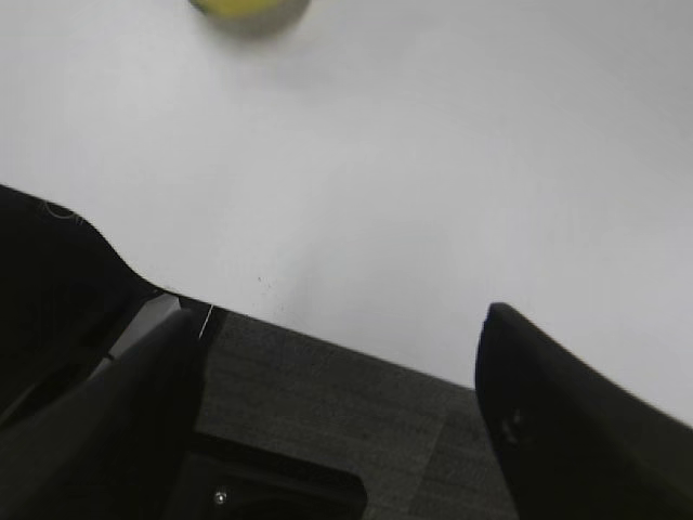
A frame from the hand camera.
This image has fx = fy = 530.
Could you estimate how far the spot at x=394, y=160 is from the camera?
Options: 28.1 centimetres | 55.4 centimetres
28.1 centimetres
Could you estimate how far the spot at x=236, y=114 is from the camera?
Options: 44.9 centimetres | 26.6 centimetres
26.6 centimetres
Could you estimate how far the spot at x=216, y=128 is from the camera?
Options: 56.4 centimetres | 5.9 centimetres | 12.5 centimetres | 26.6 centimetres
26.6 centimetres
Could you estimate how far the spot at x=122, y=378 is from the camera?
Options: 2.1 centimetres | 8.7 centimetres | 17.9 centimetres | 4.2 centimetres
8.7 centimetres
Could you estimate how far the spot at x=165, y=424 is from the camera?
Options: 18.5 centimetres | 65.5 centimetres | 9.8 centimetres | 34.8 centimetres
9.8 centimetres
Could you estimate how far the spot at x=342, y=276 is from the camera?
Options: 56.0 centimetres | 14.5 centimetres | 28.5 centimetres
28.5 centimetres
